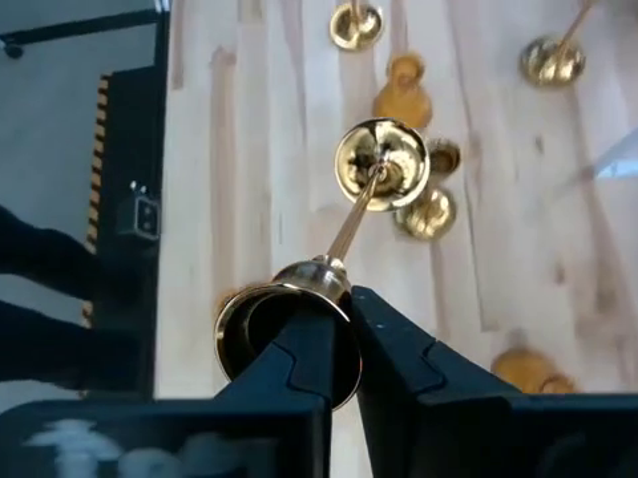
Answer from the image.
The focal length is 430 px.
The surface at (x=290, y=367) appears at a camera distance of 6.7 centimetres.
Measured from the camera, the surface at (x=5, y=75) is 173.5 centimetres away.
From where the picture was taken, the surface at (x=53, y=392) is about 139.2 centimetres away.
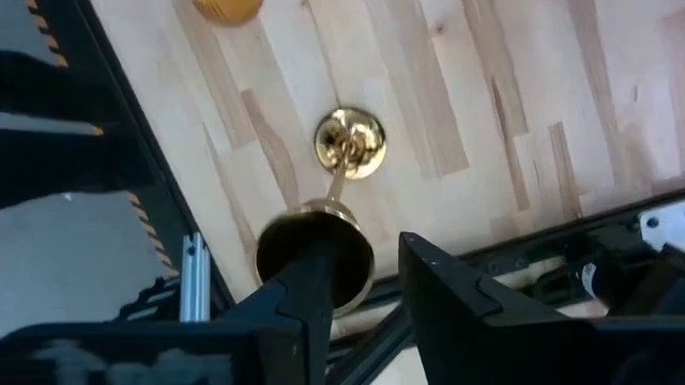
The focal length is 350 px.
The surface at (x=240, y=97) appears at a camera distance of 32.6 centimetres.
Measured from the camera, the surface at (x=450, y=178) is 32.7 centimetres away.
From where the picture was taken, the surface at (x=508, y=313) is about 6.1 centimetres away.
